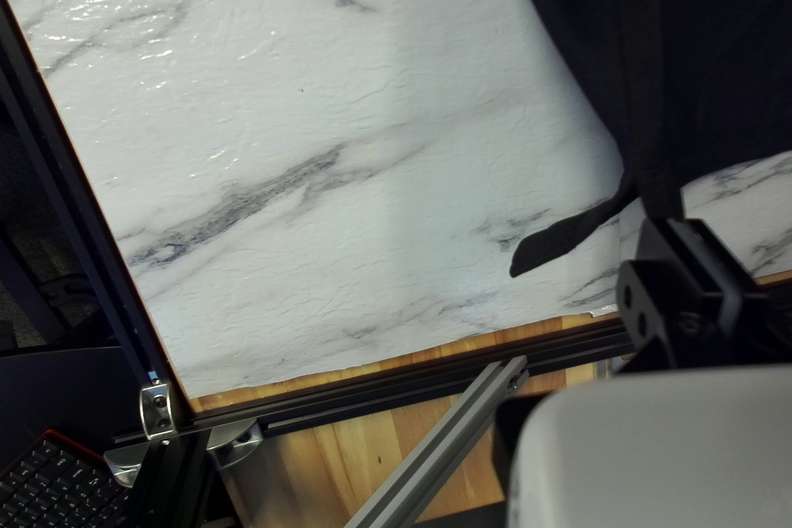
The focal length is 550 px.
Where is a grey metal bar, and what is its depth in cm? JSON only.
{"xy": [441, 444], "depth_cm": 32.4}
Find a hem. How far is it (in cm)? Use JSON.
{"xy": [646, 160], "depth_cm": 33.9}
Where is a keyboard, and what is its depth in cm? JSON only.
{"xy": [42, 486], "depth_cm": 58.5}
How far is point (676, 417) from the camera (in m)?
0.07
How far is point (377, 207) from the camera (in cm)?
33.9
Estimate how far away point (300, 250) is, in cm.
34.1
